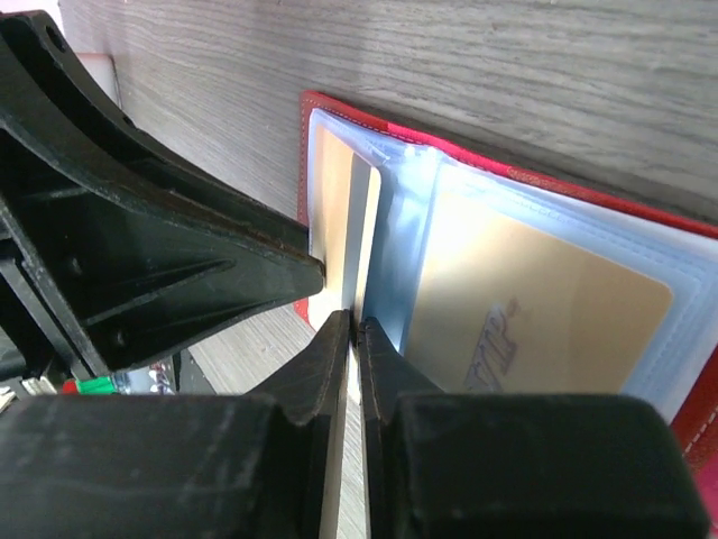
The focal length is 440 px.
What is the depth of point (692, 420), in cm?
8.6
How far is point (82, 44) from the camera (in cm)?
46.4
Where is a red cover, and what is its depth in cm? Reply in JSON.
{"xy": [693, 423], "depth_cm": 8.7}
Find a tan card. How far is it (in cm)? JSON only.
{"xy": [522, 311], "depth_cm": 10.6}
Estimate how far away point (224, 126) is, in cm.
23.6
